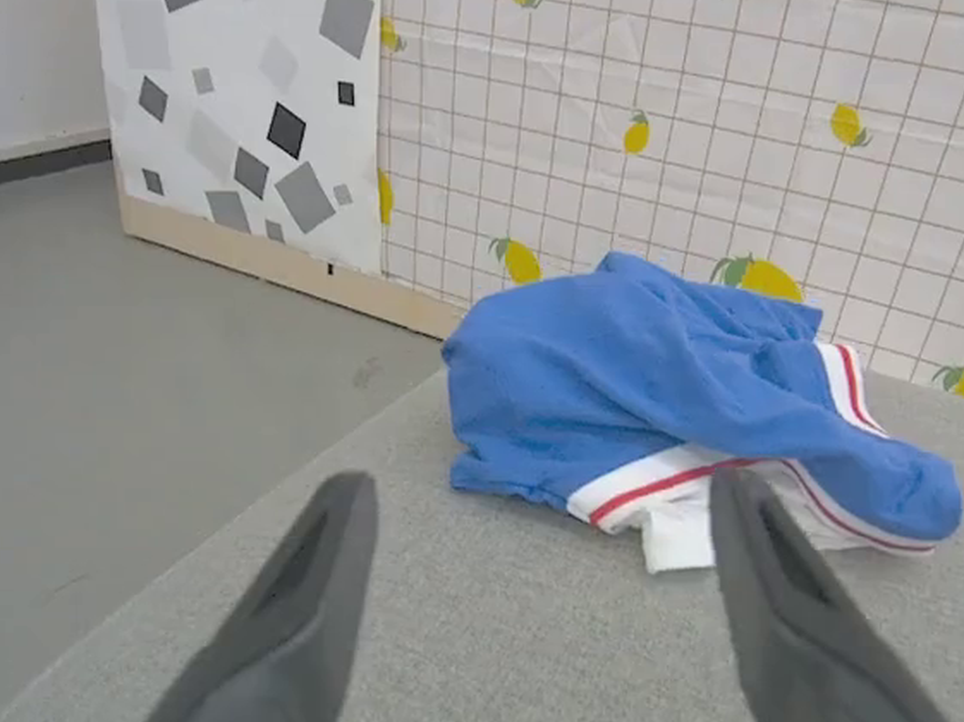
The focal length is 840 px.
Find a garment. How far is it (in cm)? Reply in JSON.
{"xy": [634, 375], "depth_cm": 35.6}
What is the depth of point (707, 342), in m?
0.409
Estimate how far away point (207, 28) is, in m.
1.238
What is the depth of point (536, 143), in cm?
108.1
